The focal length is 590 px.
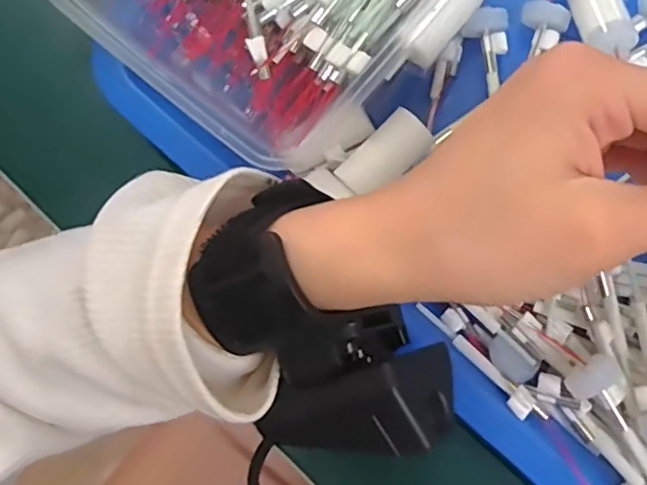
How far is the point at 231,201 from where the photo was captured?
0.201 meters

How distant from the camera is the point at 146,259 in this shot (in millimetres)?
195

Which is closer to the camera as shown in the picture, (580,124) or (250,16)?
(580,124)

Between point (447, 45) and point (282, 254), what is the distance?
118 millimetres

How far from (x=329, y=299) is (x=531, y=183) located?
7.0 centimetres

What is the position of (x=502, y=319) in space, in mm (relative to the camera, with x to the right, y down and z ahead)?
(74, 31, 237)

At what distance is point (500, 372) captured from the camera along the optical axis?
226mm

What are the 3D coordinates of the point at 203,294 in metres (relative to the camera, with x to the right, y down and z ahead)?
(-0.035, 0.015, 0.191)

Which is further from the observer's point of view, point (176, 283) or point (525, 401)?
point (525, 401)

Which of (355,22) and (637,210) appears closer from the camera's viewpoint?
(637,210)

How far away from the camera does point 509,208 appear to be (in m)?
0.147

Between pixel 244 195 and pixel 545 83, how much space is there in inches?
4.18

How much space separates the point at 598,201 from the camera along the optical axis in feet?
0.467

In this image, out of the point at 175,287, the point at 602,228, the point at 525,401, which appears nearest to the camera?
the point at 602,228

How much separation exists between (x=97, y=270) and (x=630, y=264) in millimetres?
195

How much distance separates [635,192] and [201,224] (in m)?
0.127

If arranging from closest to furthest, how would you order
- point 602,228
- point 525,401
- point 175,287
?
point 602,228
point 175,287
point 525,401

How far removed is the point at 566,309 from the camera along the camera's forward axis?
230 millimetres

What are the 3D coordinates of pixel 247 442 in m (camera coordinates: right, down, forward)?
(-0.054, 0.152, 0.492)

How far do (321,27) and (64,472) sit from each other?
0.564m

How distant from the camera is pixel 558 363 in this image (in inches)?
8.93

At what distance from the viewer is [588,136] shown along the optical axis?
0.472 feet

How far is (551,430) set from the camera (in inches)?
8.60
